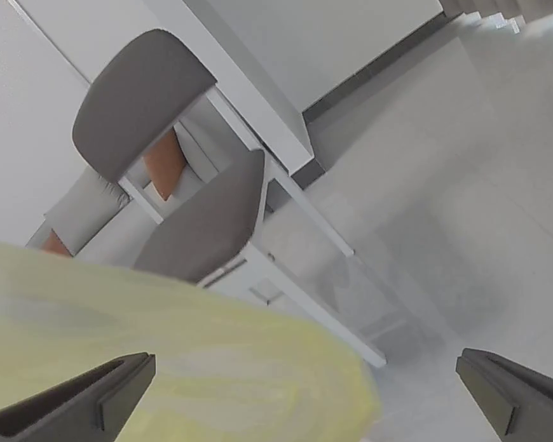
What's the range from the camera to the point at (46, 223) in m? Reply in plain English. Its depth is about 2.23 metres.
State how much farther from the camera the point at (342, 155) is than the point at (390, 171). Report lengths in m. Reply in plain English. It's 0.33 metres deeper.
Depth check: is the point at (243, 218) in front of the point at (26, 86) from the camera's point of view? yes
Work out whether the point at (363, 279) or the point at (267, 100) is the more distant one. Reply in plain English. The point at (267, 100) is further.
